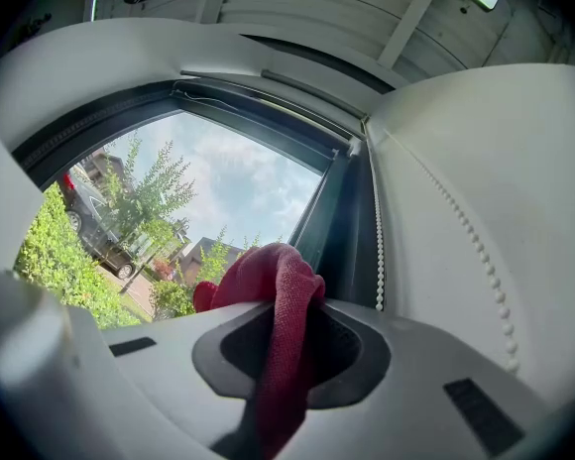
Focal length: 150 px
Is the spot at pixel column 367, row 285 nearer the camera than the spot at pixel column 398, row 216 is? Yes
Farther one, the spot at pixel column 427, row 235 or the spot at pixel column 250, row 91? The spot at pixel column 250, row 91
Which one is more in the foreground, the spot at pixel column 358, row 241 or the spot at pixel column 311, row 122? The spot at pixel column 358, row 241
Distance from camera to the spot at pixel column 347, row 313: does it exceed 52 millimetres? Yes
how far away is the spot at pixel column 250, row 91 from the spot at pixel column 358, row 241 519 millimetres
